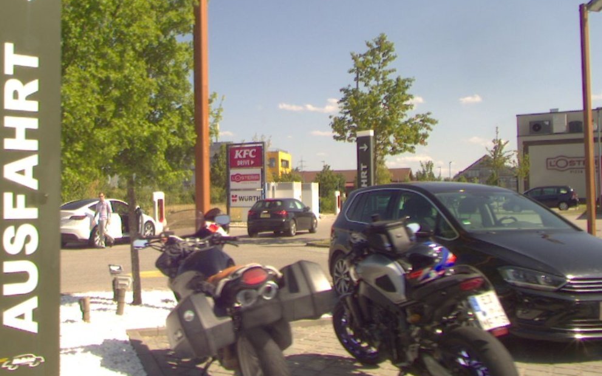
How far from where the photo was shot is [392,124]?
18350 mm

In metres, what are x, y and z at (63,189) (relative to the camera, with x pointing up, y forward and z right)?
(-0.01, 3.53, -1.47)

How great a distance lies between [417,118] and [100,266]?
10.9 metres

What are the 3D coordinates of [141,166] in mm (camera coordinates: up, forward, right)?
(246, 6879, -1887)

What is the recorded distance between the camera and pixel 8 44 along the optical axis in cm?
339

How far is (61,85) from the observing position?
11.8ft

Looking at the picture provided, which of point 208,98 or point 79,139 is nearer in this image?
point 79,139

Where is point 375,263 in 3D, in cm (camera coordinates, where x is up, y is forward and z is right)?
(-53, 447, 52)

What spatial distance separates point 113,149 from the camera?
20.8 ft

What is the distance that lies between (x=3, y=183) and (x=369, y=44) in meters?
17.1

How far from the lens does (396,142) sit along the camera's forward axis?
18816 mm

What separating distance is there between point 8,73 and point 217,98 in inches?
174

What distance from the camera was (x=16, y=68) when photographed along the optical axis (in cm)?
341

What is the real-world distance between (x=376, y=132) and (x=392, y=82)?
168 cm

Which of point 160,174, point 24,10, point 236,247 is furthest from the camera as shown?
point 160,174

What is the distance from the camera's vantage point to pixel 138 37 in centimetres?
600

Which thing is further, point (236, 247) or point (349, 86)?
point (349, 86)

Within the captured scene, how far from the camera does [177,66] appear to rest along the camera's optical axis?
7.84 m

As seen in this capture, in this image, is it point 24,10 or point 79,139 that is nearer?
point 24,10

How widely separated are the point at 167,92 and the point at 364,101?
1222 cm

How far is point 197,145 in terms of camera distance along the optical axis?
7.03m

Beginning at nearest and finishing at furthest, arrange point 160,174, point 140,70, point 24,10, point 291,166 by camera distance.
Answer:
point 24,10
point 140,70
point 160,174
point 291,166

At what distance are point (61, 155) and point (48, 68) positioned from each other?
0.53 m
